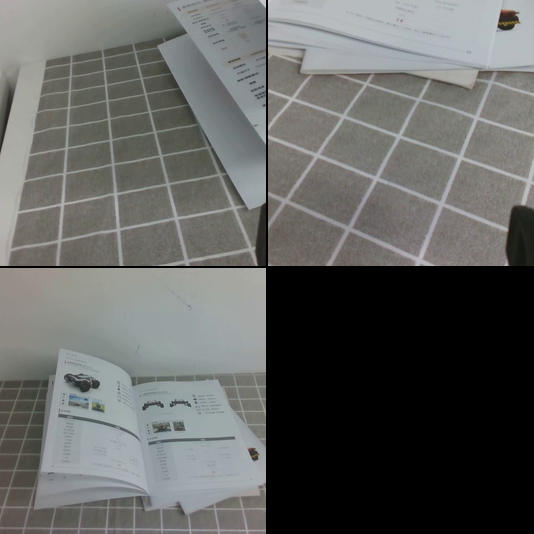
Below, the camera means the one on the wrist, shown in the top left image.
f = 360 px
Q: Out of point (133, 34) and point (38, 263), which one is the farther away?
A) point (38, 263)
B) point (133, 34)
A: B
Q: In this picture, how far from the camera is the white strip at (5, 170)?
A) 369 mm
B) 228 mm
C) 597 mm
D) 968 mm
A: A
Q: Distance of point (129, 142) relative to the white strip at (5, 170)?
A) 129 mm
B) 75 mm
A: A
